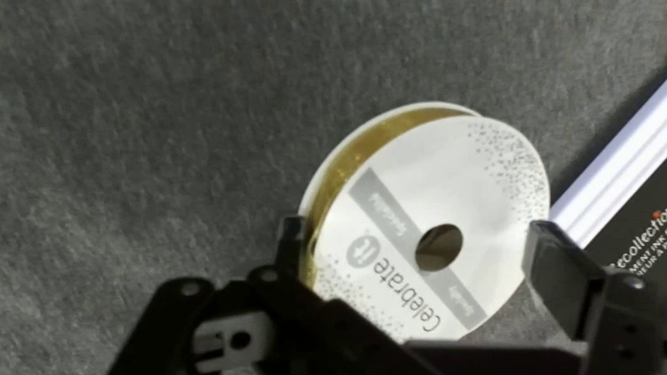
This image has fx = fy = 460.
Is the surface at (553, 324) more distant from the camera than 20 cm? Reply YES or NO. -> YES
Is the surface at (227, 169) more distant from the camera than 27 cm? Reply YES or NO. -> NO
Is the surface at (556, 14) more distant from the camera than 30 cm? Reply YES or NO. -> NO
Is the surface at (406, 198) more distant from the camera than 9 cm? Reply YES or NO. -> YES
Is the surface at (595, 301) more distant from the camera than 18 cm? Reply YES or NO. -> NO
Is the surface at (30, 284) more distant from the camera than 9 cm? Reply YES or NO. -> YES
